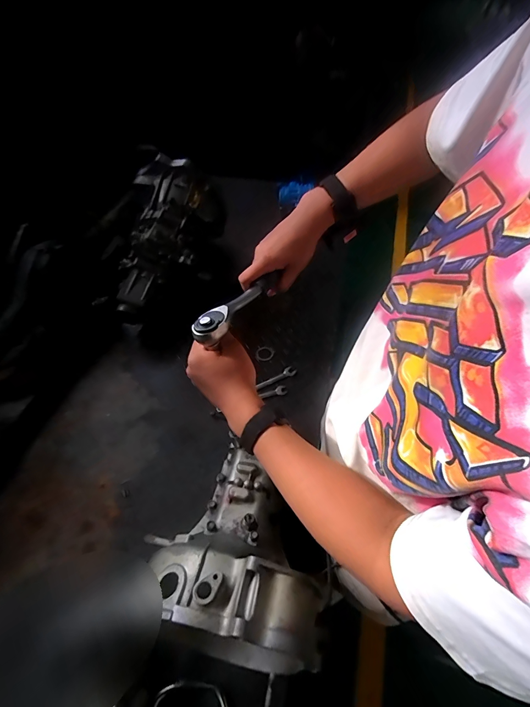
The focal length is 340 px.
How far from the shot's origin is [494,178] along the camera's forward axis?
24.8cm

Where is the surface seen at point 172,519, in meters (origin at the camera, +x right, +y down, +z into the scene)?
(-0.192, 0.344, 0.710)

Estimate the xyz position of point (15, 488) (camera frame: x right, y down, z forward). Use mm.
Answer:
(-540, 292, 740)

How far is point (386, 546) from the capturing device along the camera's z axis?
309 millimetres

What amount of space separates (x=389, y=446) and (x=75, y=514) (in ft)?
2.278

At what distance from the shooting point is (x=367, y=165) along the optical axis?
0.480m

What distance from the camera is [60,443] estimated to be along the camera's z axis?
2.658 ft

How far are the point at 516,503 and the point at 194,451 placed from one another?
723 millimetres

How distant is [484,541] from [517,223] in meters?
0.191

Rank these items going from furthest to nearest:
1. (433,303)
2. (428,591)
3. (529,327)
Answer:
(433,303) → (428,591) → (529,327)

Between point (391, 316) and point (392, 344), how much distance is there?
3.8 cm

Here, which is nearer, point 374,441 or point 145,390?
point 374,441

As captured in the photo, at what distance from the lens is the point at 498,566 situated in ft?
0.624

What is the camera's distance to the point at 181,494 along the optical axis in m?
0.753

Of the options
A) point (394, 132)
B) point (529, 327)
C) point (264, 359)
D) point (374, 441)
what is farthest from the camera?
point (264, 359)

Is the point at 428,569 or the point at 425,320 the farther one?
the point at 425,320

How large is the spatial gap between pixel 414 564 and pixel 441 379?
0.473ft

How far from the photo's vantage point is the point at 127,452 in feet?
2.675

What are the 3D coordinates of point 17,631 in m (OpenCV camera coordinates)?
(-0.413, 0.463, 0.570)

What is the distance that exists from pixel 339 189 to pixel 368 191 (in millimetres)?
41

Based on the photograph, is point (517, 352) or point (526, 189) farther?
point (526, 189)

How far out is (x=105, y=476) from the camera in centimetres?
77.9

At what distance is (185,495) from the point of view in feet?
2.470
